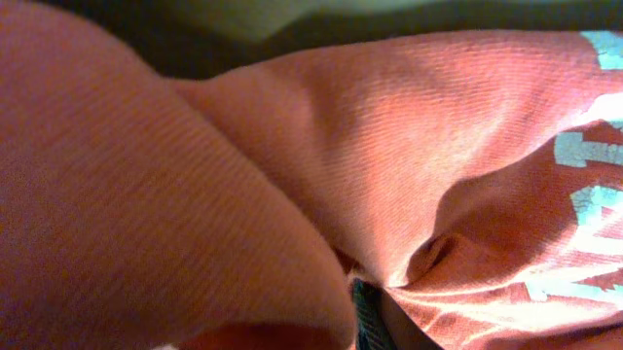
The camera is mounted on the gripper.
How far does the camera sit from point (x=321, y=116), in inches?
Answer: 3.2
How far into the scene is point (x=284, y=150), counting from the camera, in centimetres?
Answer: 7.9
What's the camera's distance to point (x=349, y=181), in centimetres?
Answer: 8.5
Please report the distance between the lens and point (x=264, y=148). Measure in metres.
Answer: 0.078
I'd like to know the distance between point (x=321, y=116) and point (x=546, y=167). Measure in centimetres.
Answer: 7.6
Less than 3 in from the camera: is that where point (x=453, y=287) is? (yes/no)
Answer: No.
